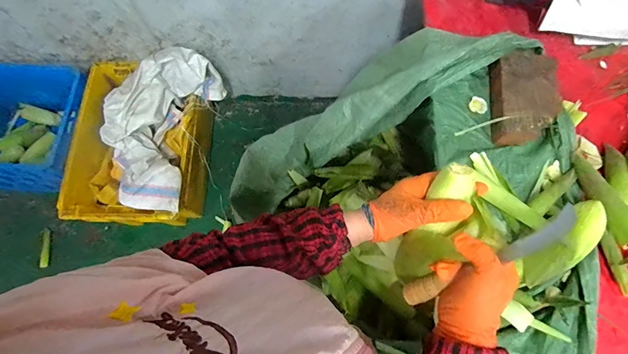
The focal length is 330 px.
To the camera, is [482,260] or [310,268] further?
[310,268]

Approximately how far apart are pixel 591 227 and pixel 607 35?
0.412 meters

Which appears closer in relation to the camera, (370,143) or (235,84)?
(370,143)

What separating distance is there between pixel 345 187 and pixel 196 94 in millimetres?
732

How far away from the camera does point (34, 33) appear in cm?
126.5

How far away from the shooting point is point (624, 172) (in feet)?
1.982

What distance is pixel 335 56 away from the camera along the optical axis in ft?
4.036

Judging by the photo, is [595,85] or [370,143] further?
[370,143]

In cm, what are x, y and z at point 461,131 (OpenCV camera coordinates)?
(28.6, -8.7, 64.7)

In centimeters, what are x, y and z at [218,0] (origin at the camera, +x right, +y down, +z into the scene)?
(-29.5, -54.8, 103.8)

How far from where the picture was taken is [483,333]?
1.114 ft

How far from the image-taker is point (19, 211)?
1612mm

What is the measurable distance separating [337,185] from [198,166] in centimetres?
70.5

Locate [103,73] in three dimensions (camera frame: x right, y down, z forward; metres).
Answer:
(-0.837, -0.411, 1.333)

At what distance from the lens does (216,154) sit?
1.527 metres

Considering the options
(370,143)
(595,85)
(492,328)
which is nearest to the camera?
(492,328)

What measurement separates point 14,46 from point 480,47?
172.7 cm

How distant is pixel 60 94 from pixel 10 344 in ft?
6.085

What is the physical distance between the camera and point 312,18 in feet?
3.547

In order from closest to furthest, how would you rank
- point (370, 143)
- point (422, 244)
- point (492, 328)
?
point (492, 328) < point (422, 244) < point (370, 143)

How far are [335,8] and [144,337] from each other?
3.444ft

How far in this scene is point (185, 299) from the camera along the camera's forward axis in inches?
10.72

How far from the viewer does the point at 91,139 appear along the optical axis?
1.279 meters
